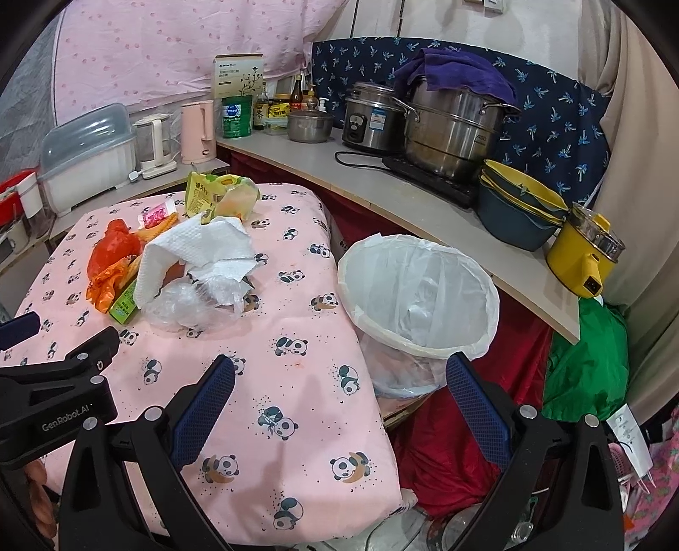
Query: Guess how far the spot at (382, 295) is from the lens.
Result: 53 centimetres
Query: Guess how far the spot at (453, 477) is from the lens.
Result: 59 centimetres
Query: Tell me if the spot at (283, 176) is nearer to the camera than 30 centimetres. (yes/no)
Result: no
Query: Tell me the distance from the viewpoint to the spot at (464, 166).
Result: 59 centimetres
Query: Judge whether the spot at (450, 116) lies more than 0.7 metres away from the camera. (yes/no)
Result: no
